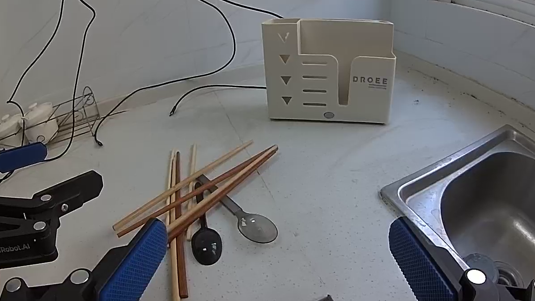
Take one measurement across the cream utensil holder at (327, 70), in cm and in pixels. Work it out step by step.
Real size: about 17.0 cm
Opposite edges: (327, 121), (329, 19)
Apparent size = sqrt((329 - 327)^2 + (121 - 19)^2) = 102 px
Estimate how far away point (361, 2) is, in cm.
69.7
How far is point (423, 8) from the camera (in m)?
0.619
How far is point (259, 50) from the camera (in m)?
0.668
